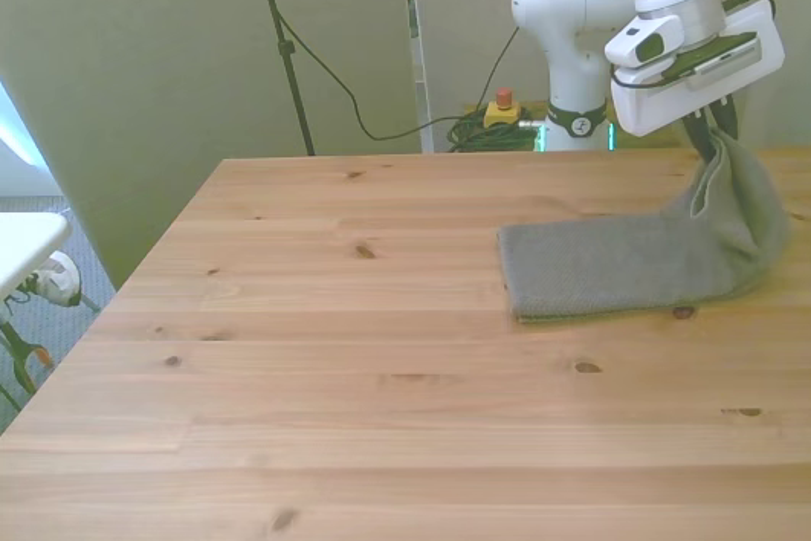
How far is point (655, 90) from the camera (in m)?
0.661
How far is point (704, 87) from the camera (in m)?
0.669
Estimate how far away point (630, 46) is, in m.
0.635
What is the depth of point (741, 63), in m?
0.669
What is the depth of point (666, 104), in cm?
66.6
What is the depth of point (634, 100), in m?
0.652
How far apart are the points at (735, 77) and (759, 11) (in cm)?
7.3
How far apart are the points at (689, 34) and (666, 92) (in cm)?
6.8
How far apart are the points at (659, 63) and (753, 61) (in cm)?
12.0
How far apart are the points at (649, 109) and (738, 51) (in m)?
0.118
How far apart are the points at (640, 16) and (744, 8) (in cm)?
12.1
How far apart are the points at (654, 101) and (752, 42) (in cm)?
12.8
